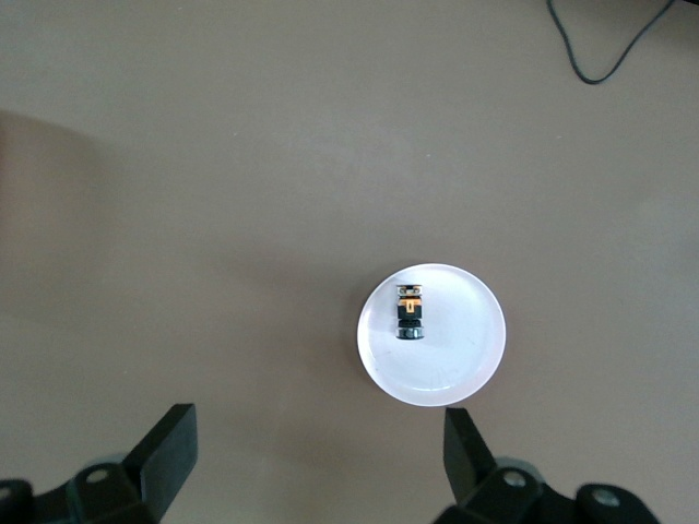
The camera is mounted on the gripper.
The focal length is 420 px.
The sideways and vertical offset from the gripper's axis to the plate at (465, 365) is 6 in right and 5 in down.
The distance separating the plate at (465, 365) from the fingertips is 17 in.
